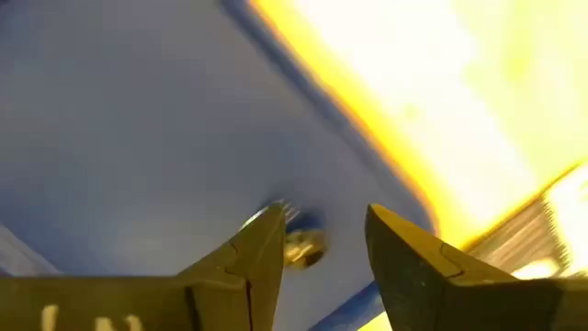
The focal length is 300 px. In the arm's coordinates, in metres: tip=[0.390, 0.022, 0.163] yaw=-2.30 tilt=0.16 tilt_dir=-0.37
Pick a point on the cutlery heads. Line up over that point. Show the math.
Cutlery heads: at (296, 241)
Spot straight below the gripper: (316, 149)
Gap right in the image ≈ -0.018 m
Gap up in the image ≈ -0.087 m
Image right, in the arm's axes = (cos(yaw), sin(yaw)) = (cos(-2.30), sin(-2.30)) = (-0.666, -0.746)
Image up, in the arm's axes = (-sin(yaw), cos(yaw)) = (0.746, -0.666)
Move = gap right × image right + gap up × image up = -0.018 × (-0.666, -0.746) + (-0.087) × (0.746, -0.666) = (-0.053, 0.071) m
Goal = tip + move = (0.390, 0.022) + (-0.053, 0.071) = (0.337, 0.093) m
Distance to move = √((-0.053)² + 0.071²) = 0.089 m
Lined up to begin with (within 0.02 m)? 0.089 ≥ 0.02, so no
